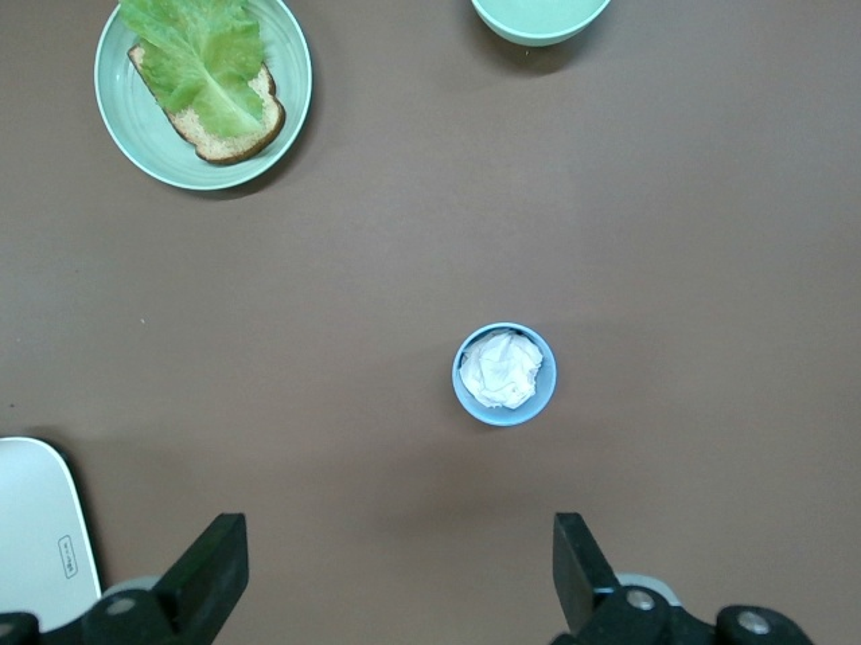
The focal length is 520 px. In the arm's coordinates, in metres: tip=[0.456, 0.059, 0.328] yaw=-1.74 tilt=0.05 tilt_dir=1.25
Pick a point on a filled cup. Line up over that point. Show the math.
Filled cup: pixel (503, 375)
Going straight down, the gripper lands at: (440, 364)
Error right in the picture ≈ 0.055 m
Error up in the picture ≈ 0.000 m
Picture right, in the arm's axes = (cos(yaw), sin(yaw)) = (cos(-1.74), sin(-1.74)) = (-0.168, -0.986)
Picture up, in the arm's axes = (-sin(yaw), cos(yaw)) = (0.986, -0.168)
Move = error right * picture right + error up * picture up = 0.055 * (-0.168, -0.986) + 0.000 * (0.986, -0.168) = (-0.009, -0.054) m
Goal = tip + move = (0.456, 0.059) + (-0.009, -0.054) = (0.447, 0.005) m
Distance to move = sqrt((-0.009)^2 + (-0.054)^2) = 0.055 m
Already lined up (within 0.02 m)? 0.055 >= 0.02, so no
